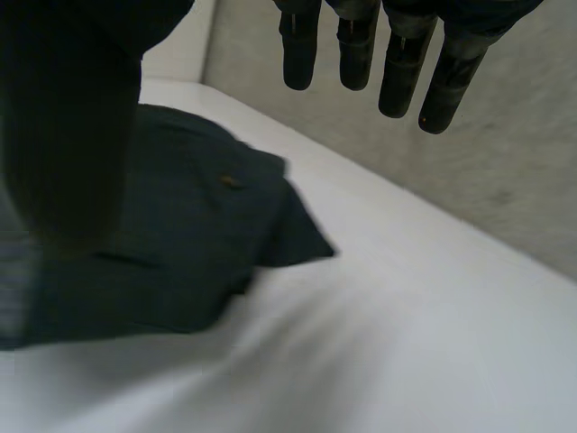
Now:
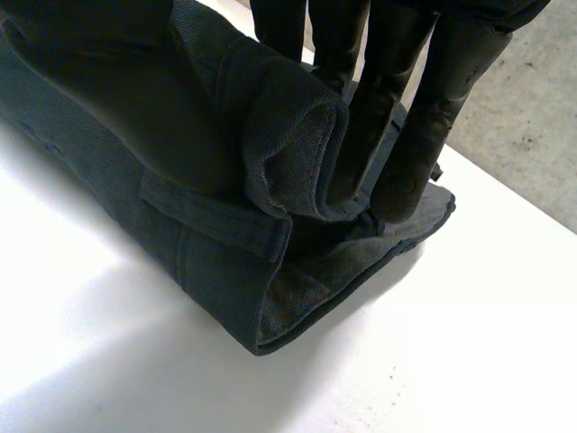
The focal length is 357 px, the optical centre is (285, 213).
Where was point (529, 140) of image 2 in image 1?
[504, 194]
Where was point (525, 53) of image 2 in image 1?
[484, 117]
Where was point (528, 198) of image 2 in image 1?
[515, 246]
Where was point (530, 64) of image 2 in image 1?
[491, 126]
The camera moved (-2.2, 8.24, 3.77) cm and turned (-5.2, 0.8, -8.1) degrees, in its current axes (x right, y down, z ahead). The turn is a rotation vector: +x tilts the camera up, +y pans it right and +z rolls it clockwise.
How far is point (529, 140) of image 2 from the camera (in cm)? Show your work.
In image 1: (504, 194)
Lens distortion: small
Corrected for the turn = (504, 194) rotated by (5.2, -0.8, 8.1) degrees = (501, 192)
Parallax in y = 192 - 140 = 52 px
Pixels from centre = 192 - 213 = -21 px
Depth = (focal length * move down - pixels from centre * move ahead) / parallax = (357 * 8.24 - (-21) * 3.77) / 52 = (2941.68 - (-79.17)) / 52 = 3020.85 / 52 = 58.1 cm
